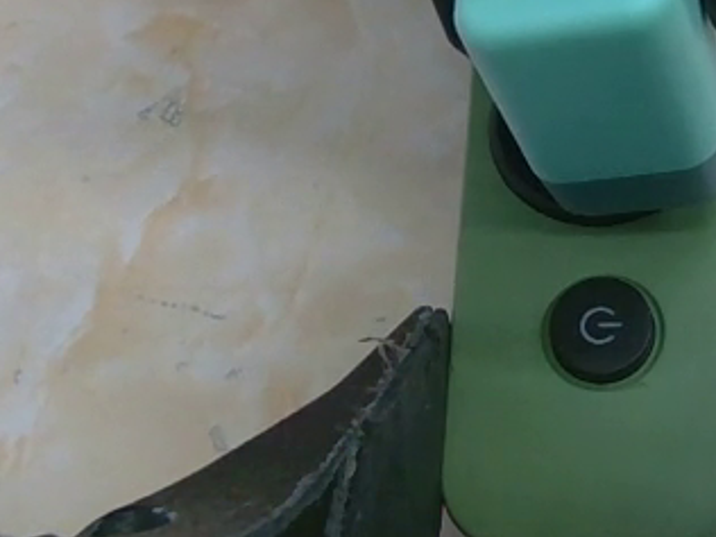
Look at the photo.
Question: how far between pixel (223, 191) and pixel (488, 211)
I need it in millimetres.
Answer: 95 mm

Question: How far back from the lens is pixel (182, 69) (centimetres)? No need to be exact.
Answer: 25 cm

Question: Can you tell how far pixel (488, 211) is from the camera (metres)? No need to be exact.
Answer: 0.15 m

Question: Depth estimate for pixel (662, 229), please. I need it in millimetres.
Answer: 136 mm

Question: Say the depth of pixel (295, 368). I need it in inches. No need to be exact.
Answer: 8 in

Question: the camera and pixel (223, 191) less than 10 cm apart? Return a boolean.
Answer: False

